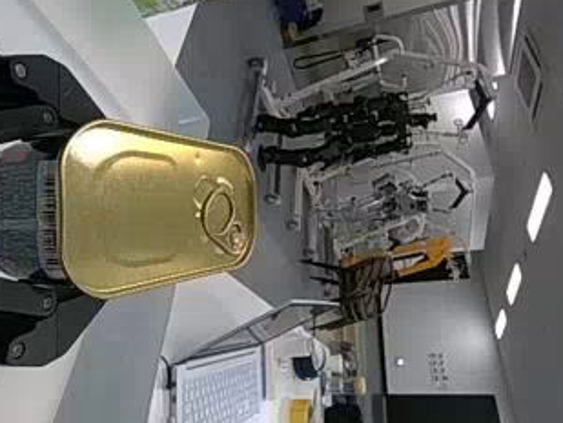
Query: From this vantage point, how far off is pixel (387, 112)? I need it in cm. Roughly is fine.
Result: Depth: 273 centimetres.
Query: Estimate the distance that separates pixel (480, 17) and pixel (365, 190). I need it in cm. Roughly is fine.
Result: It's about 276 centimetres.
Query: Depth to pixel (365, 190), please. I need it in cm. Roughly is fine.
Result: 470 centimetres from the camera.
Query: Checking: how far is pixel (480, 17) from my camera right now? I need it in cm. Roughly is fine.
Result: The camera is 505 centimetres from pixel (480, 17).
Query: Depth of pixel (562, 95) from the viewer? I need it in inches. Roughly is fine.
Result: Its depth is about 158 inches.
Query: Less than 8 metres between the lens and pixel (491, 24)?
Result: Yes
